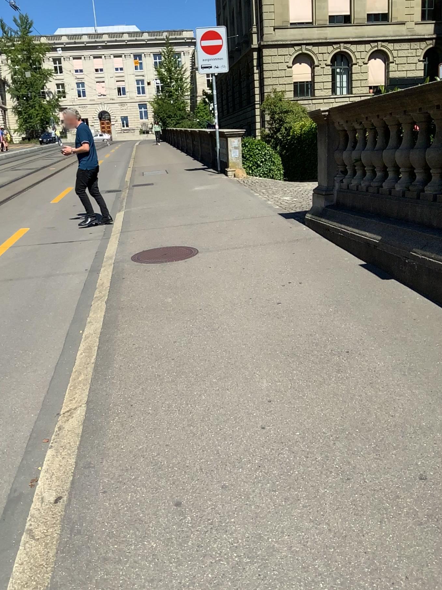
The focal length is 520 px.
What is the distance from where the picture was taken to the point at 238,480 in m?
2.07

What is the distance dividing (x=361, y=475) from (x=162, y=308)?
2269mm

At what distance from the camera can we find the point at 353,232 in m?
4.90

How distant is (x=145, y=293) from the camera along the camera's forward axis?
4.33 metres

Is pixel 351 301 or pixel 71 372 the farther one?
pixel 351 301

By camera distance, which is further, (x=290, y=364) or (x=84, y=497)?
(x=290, y=364)

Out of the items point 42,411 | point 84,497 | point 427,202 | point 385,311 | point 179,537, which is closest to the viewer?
point 179,537

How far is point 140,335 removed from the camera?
11.6ft

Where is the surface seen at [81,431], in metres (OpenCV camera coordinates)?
(-0.67, 0.65, 2.52)

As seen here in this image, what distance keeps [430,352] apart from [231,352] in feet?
3.74

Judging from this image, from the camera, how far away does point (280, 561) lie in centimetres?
169

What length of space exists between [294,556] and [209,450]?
0.66 meters

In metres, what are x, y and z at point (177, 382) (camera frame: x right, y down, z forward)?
(-0.24, 0.48, 2.88)

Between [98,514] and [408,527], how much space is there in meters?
1.10

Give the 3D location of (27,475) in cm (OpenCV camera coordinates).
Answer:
(-87, 81, 235)

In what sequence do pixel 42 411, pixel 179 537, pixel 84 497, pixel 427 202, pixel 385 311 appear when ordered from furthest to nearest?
pixel 427 202
pixel 385 311
pixel 42 411
pixel 84 497
pixel 179 537

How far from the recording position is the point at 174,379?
9.55 ft

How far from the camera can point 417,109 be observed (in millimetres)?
4218

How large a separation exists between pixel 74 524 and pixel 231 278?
282 cm

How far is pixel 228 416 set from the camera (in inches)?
99.0

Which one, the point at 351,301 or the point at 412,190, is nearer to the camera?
the point at 351,301

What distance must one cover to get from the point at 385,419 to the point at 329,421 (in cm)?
25

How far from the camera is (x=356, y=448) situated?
7.22ft
